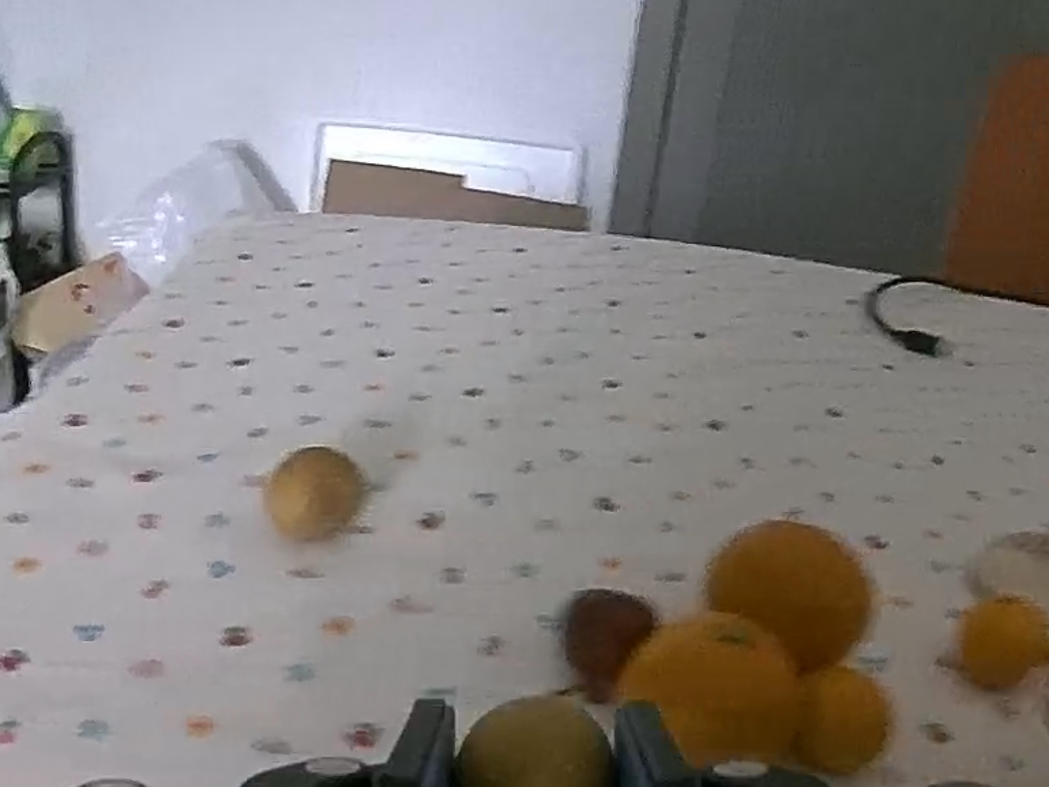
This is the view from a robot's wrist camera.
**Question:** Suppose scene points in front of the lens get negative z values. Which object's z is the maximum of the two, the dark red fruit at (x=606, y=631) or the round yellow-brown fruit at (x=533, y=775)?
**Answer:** the round yellow-brown fruit

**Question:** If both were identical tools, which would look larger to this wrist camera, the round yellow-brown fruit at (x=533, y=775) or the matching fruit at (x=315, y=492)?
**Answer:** the round yellow-brown fruit

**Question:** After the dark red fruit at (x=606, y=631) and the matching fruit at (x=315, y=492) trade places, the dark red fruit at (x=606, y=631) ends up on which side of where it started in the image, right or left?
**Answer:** left

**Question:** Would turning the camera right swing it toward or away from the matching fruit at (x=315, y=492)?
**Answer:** away from

